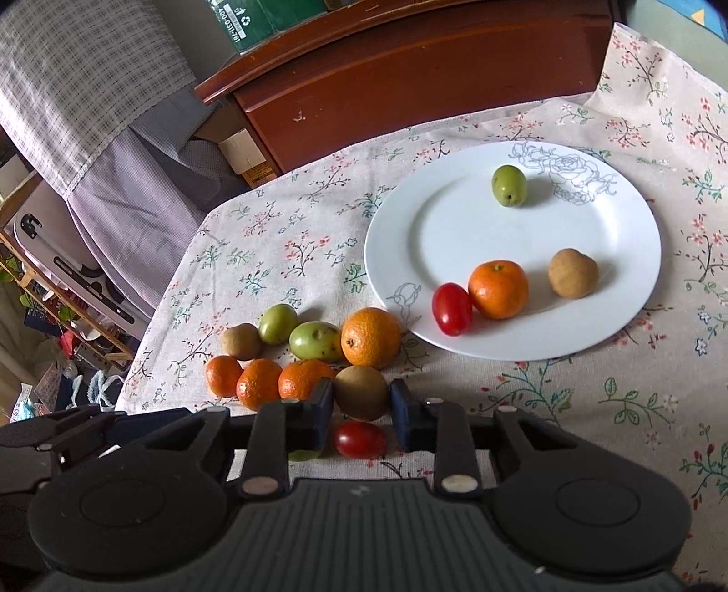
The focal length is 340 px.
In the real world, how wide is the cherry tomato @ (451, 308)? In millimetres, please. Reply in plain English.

Side to side, the width of the cherry tomato @ (451, 308) is about 21 mm.

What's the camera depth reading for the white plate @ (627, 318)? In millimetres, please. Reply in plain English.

The picture puts the white plate @ (627, 318) at a depth of 130 mm.

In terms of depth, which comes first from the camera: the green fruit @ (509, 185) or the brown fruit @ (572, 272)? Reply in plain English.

From the camera's viewpoint, the closer of the green fruit @ (509, 185) and the brown fruit @ (572, 272) is the brown fruit.

